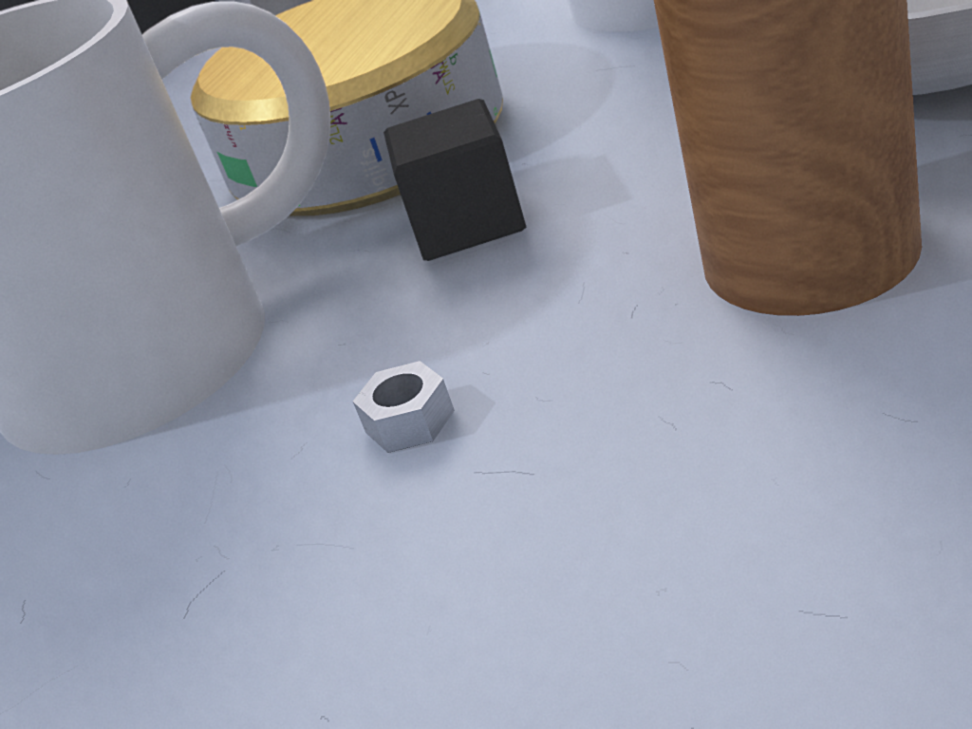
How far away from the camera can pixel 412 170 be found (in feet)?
0.89

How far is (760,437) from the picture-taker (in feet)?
0.68

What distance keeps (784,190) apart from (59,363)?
14.9cm

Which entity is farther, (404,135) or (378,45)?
(378,45)

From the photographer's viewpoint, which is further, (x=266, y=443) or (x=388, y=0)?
(x=388, y=0)

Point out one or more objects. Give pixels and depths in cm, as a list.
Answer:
- block (454,179): 27.5 cm
- can (365,88): 30.0 cm

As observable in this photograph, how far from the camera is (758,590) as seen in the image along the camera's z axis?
0.18 meters

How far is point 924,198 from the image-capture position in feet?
0.83

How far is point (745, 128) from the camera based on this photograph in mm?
211

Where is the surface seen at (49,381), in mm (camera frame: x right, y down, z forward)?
(-91, 3, 248)

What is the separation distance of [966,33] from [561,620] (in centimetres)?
15.3

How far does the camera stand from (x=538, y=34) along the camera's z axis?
389 mm

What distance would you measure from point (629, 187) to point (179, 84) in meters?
0.23

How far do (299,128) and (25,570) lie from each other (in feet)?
0.39

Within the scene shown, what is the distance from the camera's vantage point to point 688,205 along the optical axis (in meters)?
0.28

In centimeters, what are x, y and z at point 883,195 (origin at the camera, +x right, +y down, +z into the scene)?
(7.3, -3.1, 21.8)

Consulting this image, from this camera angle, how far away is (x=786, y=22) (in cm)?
19.6

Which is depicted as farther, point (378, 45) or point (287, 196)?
point (378, 45)
